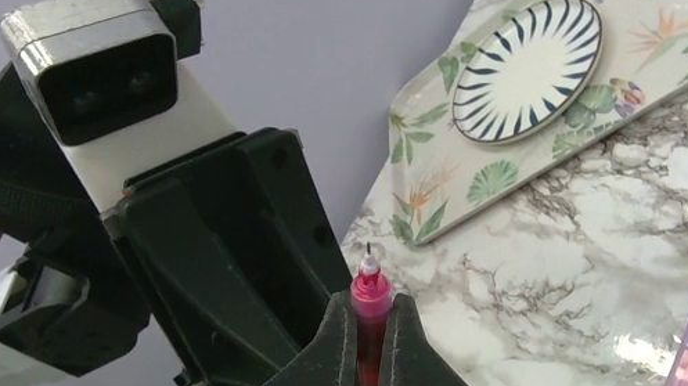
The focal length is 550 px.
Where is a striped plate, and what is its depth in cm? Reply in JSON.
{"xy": [528, 72], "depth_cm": 64.5}
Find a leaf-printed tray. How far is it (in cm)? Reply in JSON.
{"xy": [681, 7], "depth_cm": 53.9}
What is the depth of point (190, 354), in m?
0.201
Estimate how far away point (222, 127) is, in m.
0.203
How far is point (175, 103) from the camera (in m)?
0.192
